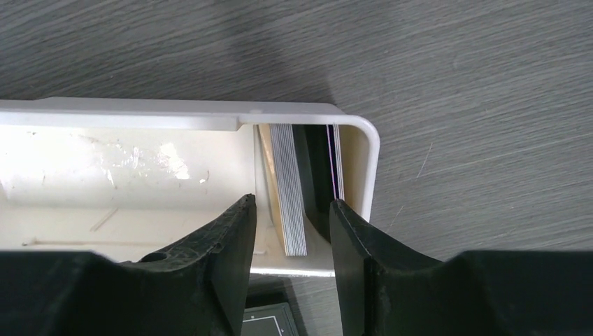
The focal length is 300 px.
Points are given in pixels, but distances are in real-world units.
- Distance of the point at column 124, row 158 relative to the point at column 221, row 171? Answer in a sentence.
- The distance separating the point at column 221, row 171 and the point at column 124, row 158 is roughly 2.8 inches.
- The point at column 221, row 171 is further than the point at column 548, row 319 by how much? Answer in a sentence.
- The range offset of the point at column 221, row 171 beyond the point at column 548, row 319 is 7.5 inches.
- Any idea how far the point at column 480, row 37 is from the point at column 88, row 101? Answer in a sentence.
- A string stretched from the point at column 480, row 37 to the point at column 88, row 101 would measure 9.9 inches.
